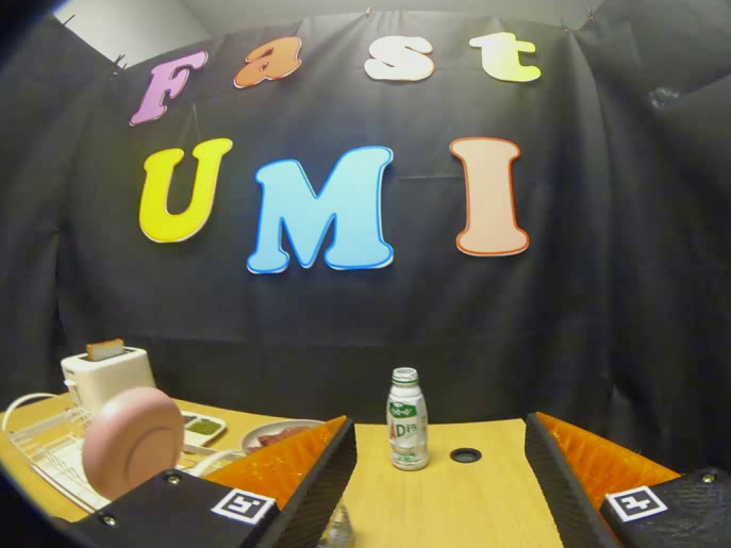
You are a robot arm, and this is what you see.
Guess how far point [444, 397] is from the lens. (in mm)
694 mm, roughly.

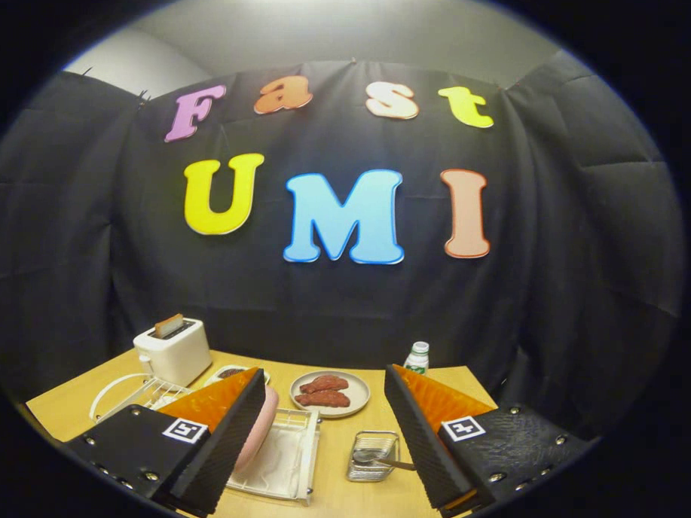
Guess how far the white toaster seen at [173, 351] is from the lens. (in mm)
447 mm, roughly.

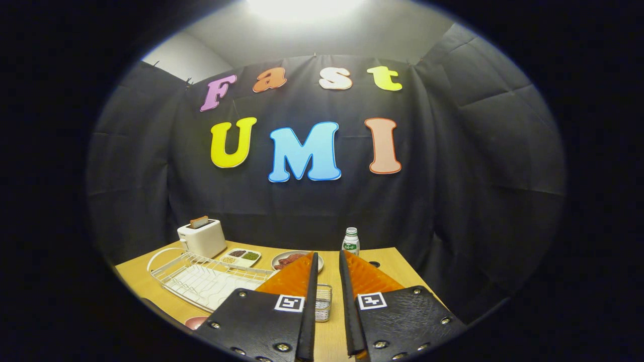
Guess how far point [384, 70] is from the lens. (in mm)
715 mm, roughly.

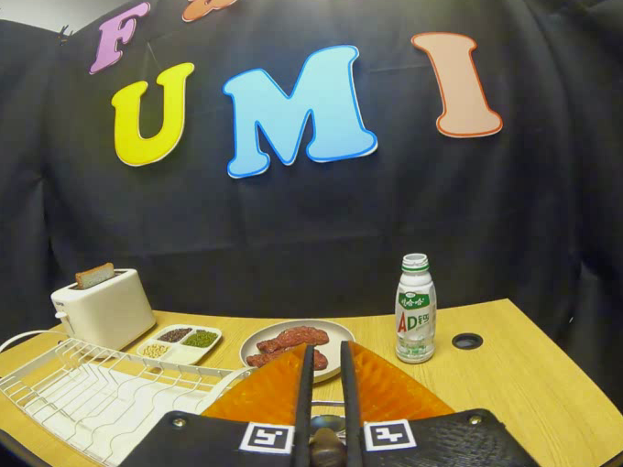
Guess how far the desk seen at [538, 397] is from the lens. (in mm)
245 mm, roughly.

